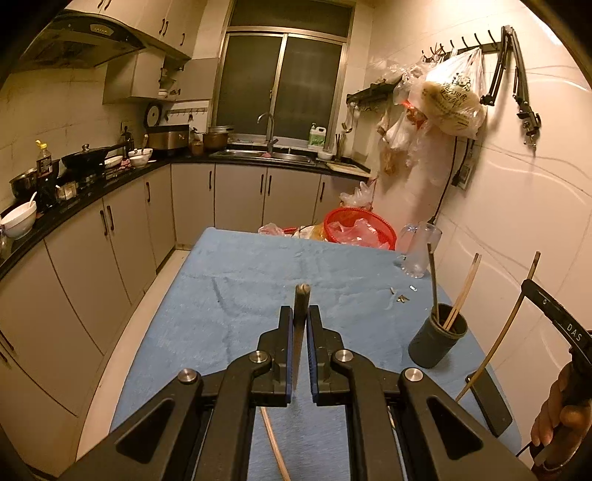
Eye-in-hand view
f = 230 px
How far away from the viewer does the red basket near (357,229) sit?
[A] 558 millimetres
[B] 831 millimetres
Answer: [B] 831 millimetres
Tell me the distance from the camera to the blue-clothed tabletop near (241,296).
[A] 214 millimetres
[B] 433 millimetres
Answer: [B] 433 millimetres
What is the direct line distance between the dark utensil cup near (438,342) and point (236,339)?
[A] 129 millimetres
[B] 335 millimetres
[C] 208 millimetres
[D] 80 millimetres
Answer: [B] 335 millimetres
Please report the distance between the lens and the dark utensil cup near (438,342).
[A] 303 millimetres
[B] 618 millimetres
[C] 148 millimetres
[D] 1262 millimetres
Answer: [A] 303 millimetres
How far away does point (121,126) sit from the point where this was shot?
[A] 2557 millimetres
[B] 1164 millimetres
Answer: [B] 1164 millimetres
